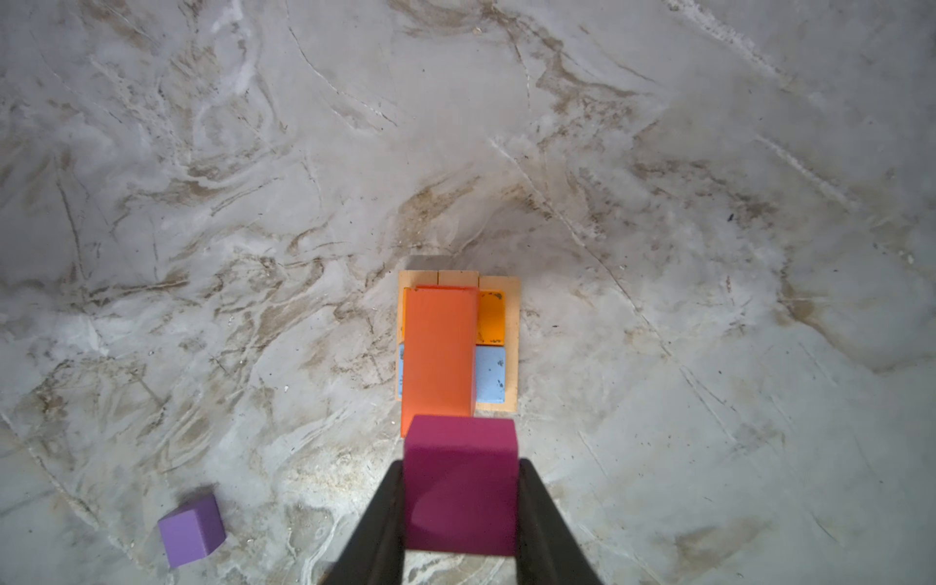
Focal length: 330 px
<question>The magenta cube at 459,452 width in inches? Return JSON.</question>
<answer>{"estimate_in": 1}</answer>
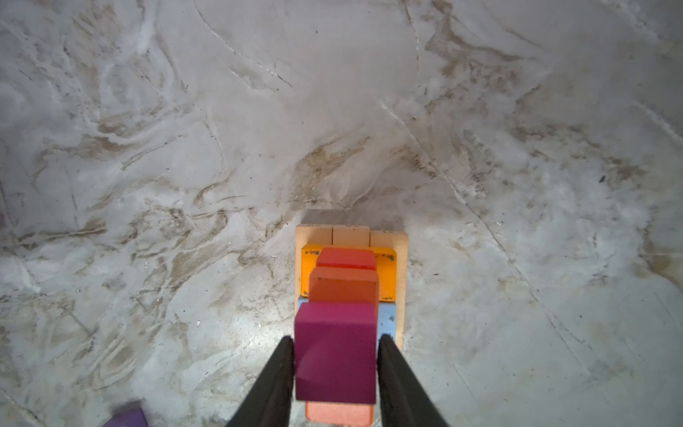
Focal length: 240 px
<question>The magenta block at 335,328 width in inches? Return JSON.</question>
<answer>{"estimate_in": 1}</answer>
